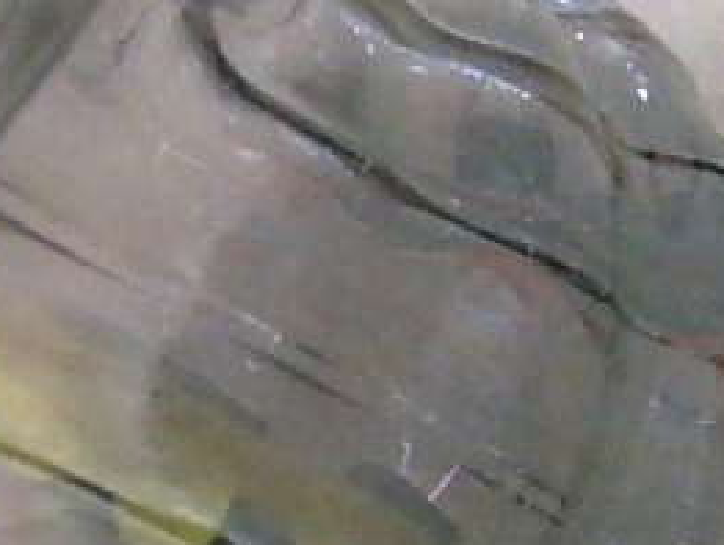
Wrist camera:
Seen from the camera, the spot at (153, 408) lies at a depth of 7.0 cm.
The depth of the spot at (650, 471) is 9.4 cm.
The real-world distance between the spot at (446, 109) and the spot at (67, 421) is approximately 3.5 cm.
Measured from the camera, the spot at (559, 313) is 8.8 cm away.
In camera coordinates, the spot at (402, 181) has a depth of 7.8 cm.
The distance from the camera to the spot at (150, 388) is 6.9 cm.
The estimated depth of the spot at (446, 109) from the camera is 8.1 cm.
